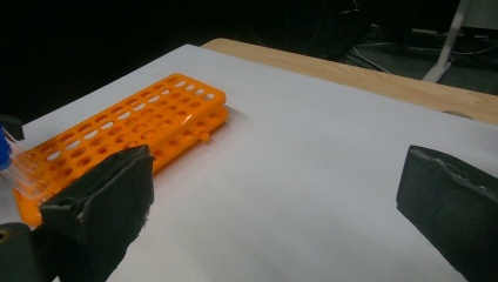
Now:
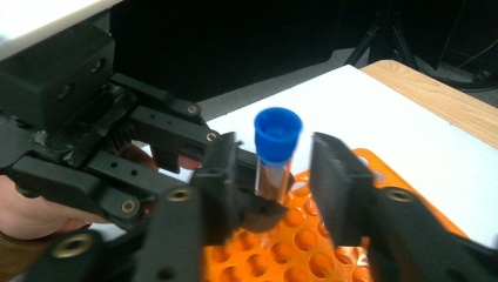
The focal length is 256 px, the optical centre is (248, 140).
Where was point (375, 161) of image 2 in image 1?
[181, 77]
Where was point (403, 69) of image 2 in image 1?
[226, 41]
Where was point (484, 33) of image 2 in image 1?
[308, 27]
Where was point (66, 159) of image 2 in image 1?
out of view
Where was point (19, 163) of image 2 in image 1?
out of view
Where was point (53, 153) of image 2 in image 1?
out of view
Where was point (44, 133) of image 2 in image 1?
out of view
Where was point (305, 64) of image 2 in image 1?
hidden
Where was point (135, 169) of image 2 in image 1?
out of view
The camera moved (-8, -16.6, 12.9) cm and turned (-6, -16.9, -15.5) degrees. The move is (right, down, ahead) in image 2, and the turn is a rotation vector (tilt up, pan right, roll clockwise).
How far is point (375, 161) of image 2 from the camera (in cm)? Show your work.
Match in image 1: (181, 77)
Lens distortion: small
Corrected for the turn = (181, 77) rotated by (6, 16.9, 15.5) degrees = (279, 44)
Parallax in y = 44 - 161 = -117 px
Pixels from centre = 44 - 140 = -96 px
Depth = (focal length · move down - pixels from centre · move ahead) / parallax = (256 · (-16.6) - (-96) · 12.9) / (-117) = (-4249.6 - (-1238.4)) / (-117) = -3011.2 / (-117) = 25.7 cm
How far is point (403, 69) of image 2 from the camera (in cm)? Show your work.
Match in image 1: (226, 41)
Lens distortion: small
Corrected for the turn = (226, 41) rotated by (6, 16.9, 15.5) degrees = (336, 13)
Parallax in x = 336 - 403 = -67 px
Pixels from centre = 336 - 248 = 88 px
Depth = (focal length · move right - pixels from centre · move ahead) / parallax = (256 · (-8) - 88 · 12.9) / (-67) = (-2048 - 1135.2) / (-67) = -3183.2 / (-67) = 47.5 cm
